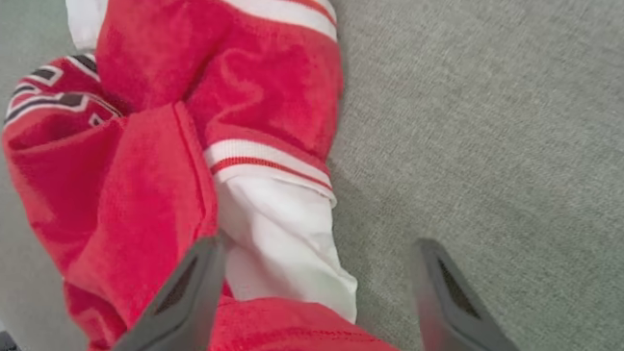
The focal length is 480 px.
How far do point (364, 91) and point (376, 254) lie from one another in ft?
0.218

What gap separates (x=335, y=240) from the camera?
0.614 ft

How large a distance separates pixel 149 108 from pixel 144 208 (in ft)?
0.152

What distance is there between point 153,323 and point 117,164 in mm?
117

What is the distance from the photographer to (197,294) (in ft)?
0.279

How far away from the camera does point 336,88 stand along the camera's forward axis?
0.624ft

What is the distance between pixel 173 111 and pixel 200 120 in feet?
0.049

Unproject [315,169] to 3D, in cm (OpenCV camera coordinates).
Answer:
(0.1, -0.2, 17.6)

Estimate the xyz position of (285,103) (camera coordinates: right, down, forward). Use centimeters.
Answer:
(-1.0, -2.8, 18.4)

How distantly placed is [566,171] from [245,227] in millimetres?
113

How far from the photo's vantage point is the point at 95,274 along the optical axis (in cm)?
18.0

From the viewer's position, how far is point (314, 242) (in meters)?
0.163

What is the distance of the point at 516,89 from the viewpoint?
177 millimetres

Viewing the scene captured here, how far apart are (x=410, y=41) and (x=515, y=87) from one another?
0.150 feet

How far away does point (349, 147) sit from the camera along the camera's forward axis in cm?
19.3

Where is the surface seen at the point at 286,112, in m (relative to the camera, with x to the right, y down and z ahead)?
(-0.010, -0.024, 0.184)

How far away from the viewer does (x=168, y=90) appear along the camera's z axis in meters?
0.194

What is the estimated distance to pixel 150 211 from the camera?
6.83 inches
